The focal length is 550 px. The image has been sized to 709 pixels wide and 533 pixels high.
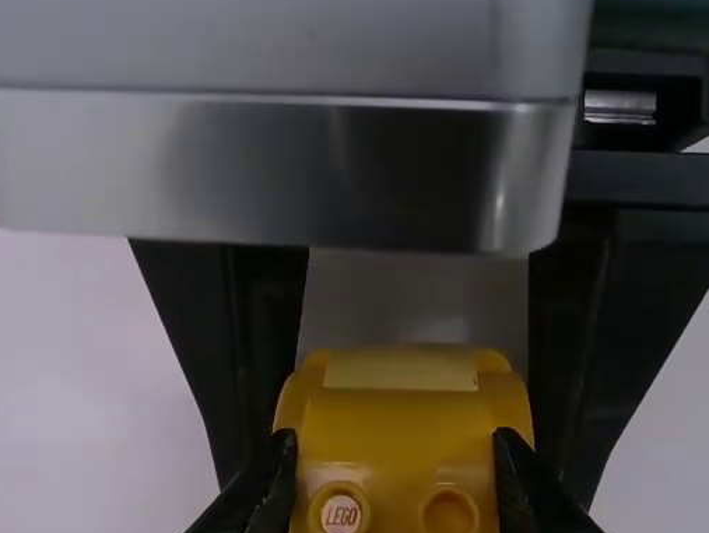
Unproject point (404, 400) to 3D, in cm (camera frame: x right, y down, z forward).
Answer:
(0.9, 2.4, 9.7)

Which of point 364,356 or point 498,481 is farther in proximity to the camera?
point 364,356

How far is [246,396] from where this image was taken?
0.353ft

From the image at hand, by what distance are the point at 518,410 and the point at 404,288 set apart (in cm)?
6.9

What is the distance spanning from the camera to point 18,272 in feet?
0.59

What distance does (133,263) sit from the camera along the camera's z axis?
17.5cm

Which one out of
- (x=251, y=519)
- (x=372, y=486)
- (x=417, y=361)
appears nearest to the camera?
(x=251, y=519)

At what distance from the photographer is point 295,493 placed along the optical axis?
3.33 inches

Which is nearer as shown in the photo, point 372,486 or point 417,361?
point 372,486

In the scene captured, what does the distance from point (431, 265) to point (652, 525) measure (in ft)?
0.29

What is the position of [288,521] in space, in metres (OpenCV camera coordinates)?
(-0.010, 0.039, 0.084)

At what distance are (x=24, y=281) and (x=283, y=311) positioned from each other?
100 millimetres

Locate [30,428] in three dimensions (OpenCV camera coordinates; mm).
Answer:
(-90, 45, 155)

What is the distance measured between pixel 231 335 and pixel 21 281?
0.11 m

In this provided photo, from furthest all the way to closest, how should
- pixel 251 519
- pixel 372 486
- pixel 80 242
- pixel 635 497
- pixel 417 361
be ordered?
1. pixel 80 242
2. pixel 635 497
3. pixel 417 361
4. pixel 372 486
5. pixel 251 519

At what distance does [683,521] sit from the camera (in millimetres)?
127

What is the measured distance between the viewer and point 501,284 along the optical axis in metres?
0.16

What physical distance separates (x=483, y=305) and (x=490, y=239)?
0.11 metres

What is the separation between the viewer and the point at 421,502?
0.08m

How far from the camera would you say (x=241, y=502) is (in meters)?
0.07

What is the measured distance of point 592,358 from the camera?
3.55 inches

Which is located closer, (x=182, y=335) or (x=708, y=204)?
(x=708, y=204)

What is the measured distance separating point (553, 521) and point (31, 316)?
164 millimetres
